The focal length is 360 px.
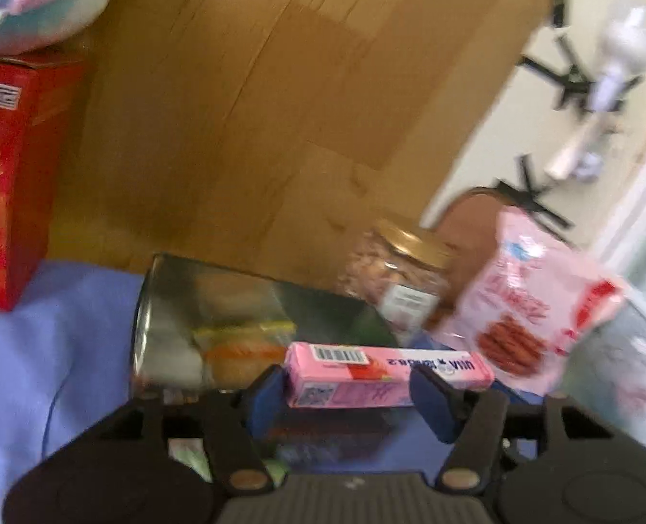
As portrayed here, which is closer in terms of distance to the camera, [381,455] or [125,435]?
[125,435]

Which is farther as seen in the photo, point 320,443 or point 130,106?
point 130,106

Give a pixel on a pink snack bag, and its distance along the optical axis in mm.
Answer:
(533,305), 407 mm

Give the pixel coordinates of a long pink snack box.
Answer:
(389, 375)

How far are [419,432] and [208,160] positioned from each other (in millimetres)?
333

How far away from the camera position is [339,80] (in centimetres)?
30.1

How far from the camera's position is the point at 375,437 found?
22.8cm

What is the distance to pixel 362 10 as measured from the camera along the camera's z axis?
0.260 meters

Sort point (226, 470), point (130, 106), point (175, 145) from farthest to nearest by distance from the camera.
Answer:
point (175, 145) > point (130, 106) > point (226, 470)

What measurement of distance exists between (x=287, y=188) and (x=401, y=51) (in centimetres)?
17.8

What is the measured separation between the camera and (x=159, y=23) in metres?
0.230

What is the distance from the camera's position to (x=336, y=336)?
0.910 feet

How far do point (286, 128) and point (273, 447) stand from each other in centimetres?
26.8

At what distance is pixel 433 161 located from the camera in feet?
1.252

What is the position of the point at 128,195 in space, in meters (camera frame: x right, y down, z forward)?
(-0.192, -0.068, 0.312)

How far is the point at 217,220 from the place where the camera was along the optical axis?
35.9 cm

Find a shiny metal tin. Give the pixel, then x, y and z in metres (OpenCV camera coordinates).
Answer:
[177, 324], at (-0.088, 0.036, 0.201)

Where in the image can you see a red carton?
[4, 175]

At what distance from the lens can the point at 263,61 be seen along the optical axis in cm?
27.5

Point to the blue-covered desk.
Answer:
[32, 367]

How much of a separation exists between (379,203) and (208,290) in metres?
0.228

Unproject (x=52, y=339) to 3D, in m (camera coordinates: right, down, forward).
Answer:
(-0.208, 0.054, 0.210)
